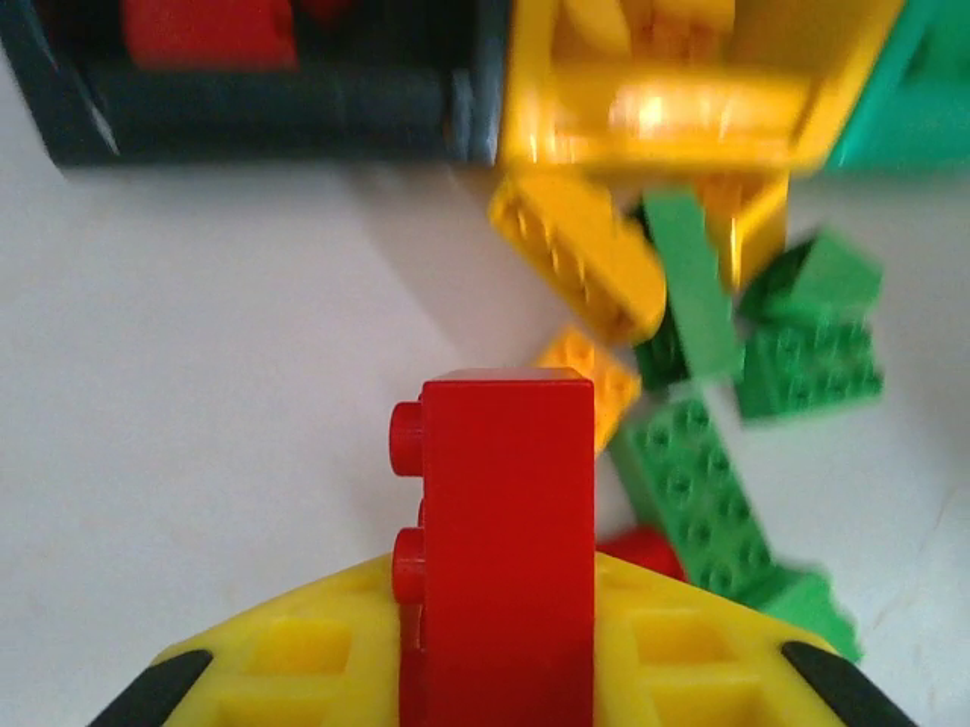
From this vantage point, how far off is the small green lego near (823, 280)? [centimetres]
20.1 centimetres, roughly.
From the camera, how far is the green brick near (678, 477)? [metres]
Close to 0.189 metres.
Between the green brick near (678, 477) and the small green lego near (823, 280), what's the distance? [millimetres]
Best guess: 85 millimetres.
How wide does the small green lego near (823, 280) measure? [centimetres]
Roughly 2.8 centimetres.
